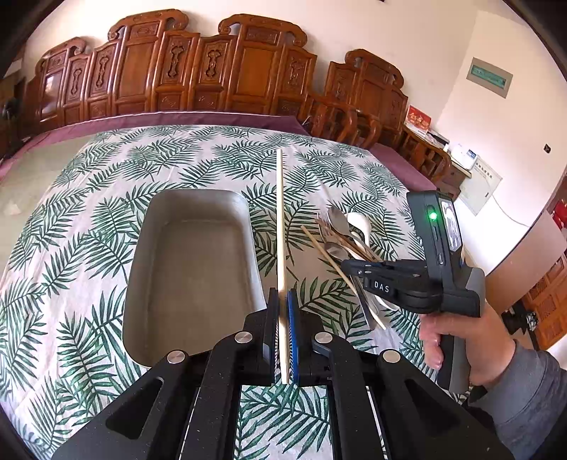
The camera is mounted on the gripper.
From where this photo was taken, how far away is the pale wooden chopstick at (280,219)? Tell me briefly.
Maybe 6.6 in.
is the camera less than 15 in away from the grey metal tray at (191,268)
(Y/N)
Y.
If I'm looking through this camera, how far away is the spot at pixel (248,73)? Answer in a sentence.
It's roughly 37.6 in from the lens.
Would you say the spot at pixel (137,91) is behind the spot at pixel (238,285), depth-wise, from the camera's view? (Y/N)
Y.
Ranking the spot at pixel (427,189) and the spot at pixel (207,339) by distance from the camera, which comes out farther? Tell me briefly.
Probably the spot at pixel (427,189).
